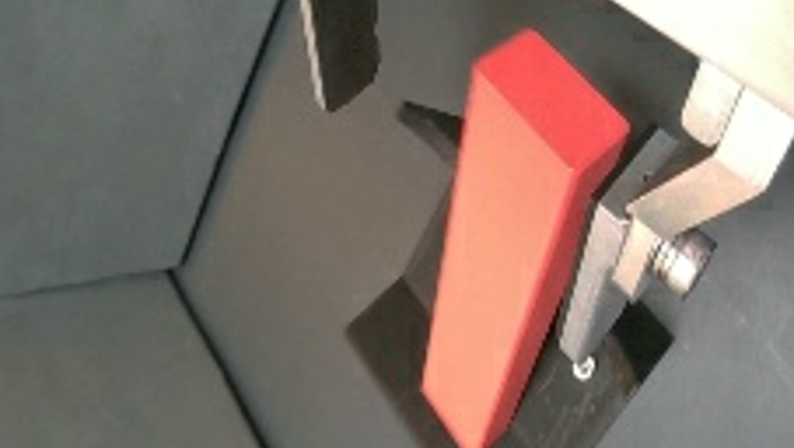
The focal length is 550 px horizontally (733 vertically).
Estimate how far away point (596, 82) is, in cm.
25.0
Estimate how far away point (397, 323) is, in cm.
29.5
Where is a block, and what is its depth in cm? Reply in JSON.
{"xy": [536, 141], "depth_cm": 14.8}
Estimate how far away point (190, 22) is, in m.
0.34
